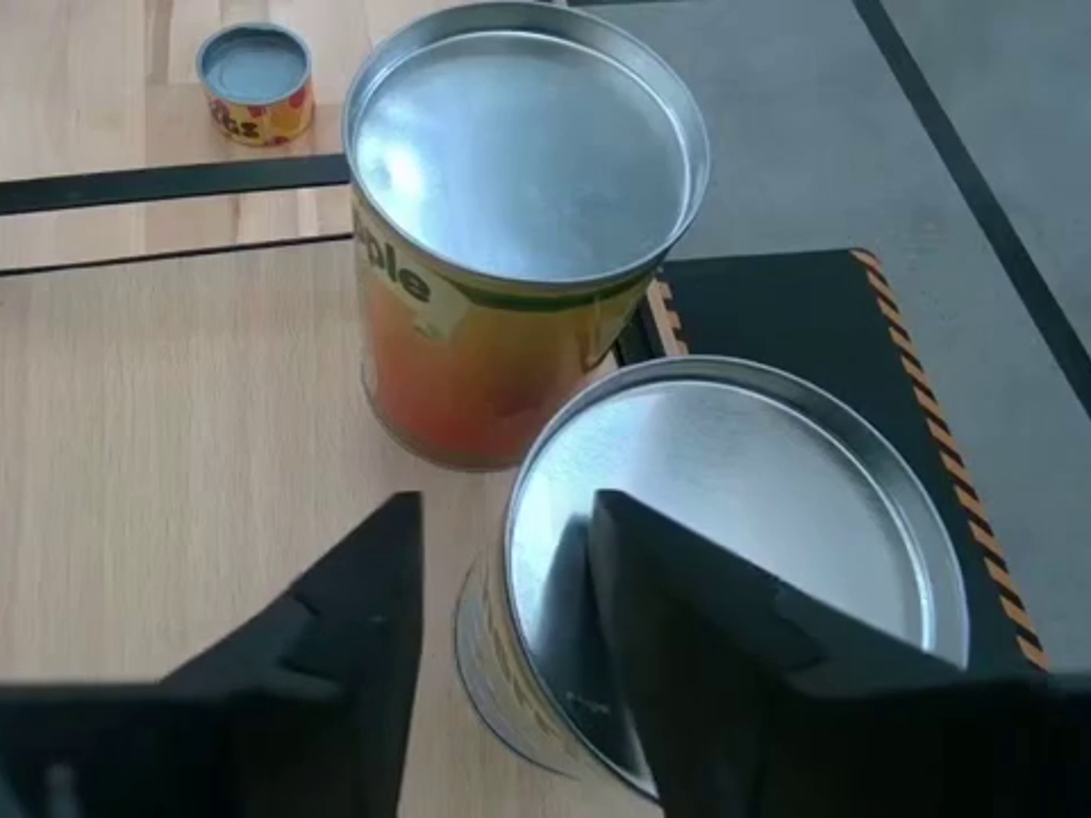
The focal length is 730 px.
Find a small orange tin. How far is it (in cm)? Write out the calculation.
Location: (253, 60)
Edge pixels: (205, 88), (309, 80)
Apparent span = √((309 - 205)² + (88 - 80)²) = 104 px
Physical span ≈ 5.9 cm
Depth = focal length · physical span / apparent span = 730 · 5.9 / 104 = 41.4 cm
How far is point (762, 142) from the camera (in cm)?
160.0
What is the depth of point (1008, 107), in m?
1.712
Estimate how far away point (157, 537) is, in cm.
34.2
